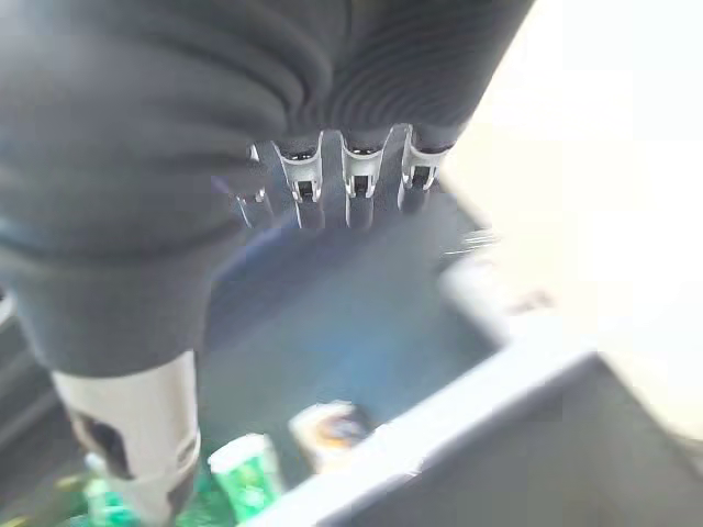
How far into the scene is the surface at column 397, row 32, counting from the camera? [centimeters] 6.3 cm.
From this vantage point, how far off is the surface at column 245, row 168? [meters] 0.062 m.
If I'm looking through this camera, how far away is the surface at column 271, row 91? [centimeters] 5.8 cm.
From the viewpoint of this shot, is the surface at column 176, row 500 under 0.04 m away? No.
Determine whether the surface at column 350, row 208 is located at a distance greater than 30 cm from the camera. No.
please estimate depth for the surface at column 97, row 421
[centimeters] 6.4 cm.
